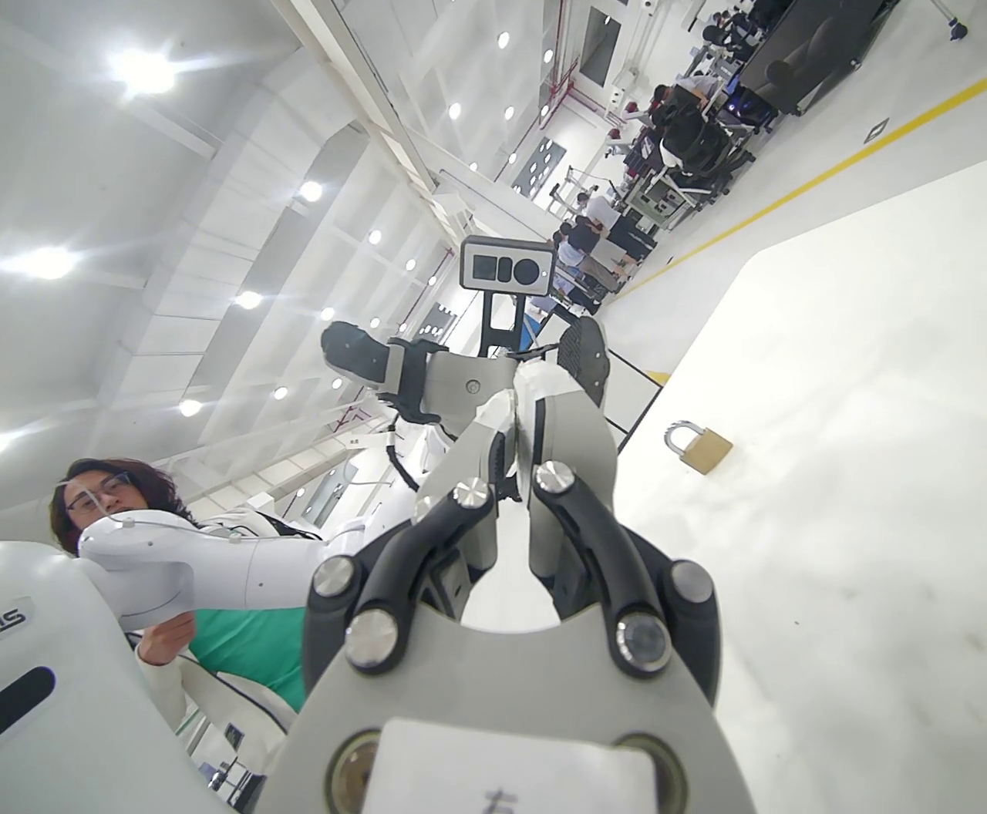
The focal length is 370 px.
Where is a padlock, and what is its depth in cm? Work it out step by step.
Position in the image: (707, 448)
Opposite edges: (684, 461), (705, 428)
Size in pixels = √((705 - 684)² + (461 - 428)²) = 39 px
Real size ≈ 4.0 cm
Depth = focal length × real size / size in pixels = 370 × 4.0 / 39 = 37.9 cm
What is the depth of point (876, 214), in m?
0.353
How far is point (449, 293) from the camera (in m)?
6.162
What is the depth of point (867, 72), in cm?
220.3
